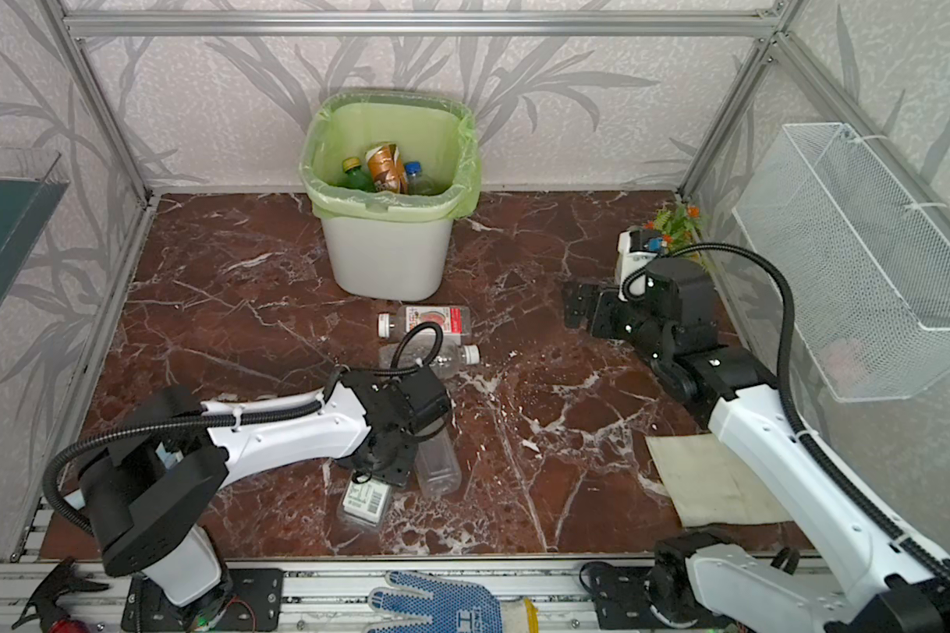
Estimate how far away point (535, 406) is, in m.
0.932
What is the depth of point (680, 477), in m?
0.853
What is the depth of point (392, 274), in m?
1.020
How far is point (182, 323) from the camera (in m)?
1.030
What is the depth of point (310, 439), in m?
0.544
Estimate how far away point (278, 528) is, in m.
0.811
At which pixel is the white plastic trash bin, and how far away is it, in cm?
(374, 260), 98.2 cm
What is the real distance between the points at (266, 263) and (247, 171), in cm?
24.6
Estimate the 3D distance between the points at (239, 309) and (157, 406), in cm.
59.1
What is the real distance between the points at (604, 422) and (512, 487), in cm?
19.5
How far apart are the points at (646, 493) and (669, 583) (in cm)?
18.8
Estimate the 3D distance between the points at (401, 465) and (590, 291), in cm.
33.6
